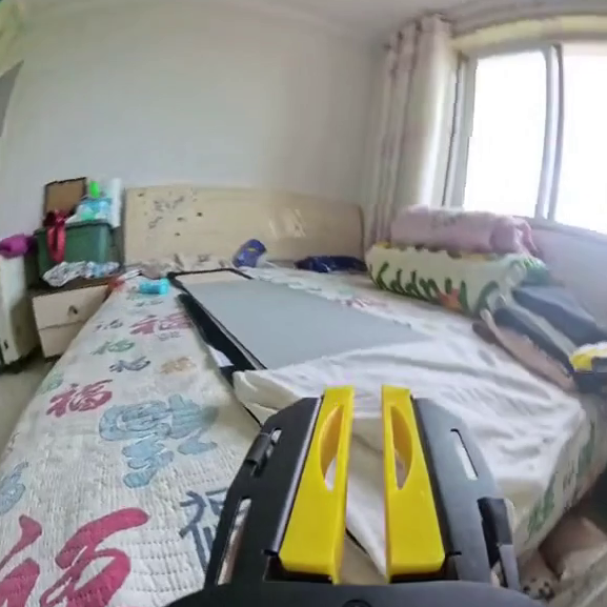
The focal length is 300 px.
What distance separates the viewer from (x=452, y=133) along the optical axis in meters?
2.409

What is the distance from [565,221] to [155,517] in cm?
254.3

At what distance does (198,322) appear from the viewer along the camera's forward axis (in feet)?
2.921

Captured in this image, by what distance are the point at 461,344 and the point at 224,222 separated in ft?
7.812

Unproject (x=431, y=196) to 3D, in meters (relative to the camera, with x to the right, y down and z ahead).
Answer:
(1.096, -1.024, 2.477)

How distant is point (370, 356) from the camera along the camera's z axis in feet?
2.015

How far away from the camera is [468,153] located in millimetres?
2307

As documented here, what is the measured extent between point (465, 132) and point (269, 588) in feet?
10.497

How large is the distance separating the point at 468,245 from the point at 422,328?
2.777ft

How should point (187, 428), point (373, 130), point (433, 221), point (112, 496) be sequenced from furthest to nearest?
point (373, 130)
point (433, 221)
point (187, 428)
point (112, 496)

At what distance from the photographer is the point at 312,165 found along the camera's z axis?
2.974m

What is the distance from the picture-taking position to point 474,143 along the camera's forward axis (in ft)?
7.455

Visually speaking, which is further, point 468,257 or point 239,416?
point 468,257

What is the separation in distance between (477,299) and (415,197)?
141.2 centimetres

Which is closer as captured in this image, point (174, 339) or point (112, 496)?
point (112, 496)

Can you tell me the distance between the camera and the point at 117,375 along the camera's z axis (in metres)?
0.549

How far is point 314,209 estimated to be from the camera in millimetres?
3054

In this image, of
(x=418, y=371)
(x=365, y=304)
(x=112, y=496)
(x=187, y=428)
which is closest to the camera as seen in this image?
(x=112, y=496)

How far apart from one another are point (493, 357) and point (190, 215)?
253.3cm

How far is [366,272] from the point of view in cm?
274.6

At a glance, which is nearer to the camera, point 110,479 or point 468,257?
point 110,479

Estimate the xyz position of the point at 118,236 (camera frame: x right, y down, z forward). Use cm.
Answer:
(-154.6, -63.0, 227.6)

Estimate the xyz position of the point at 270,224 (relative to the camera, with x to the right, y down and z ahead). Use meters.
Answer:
(-0.321, -0.756, 2.854)
